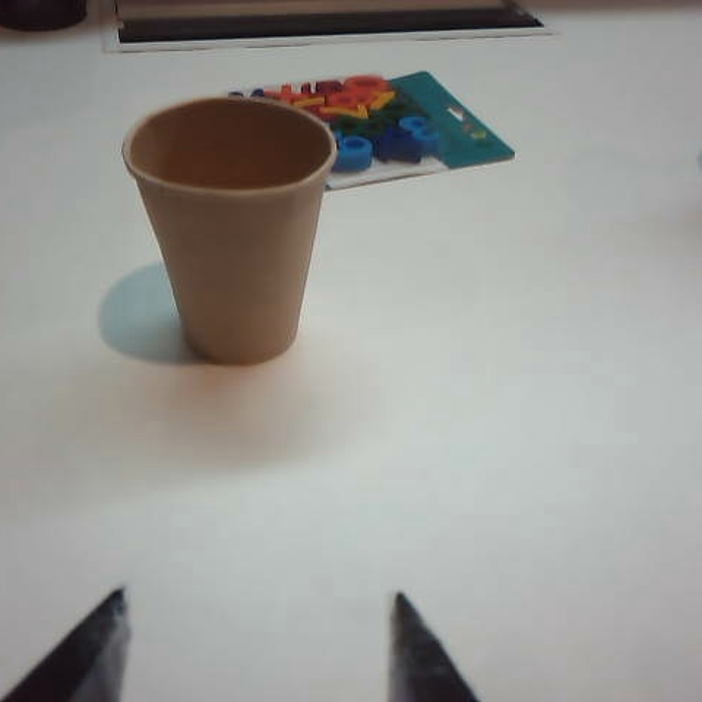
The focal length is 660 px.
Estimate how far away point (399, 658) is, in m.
0.086
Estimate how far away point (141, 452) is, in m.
0.255
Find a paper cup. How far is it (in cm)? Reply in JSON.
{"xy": [230, 171], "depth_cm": 28.3}
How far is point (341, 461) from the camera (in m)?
0.257
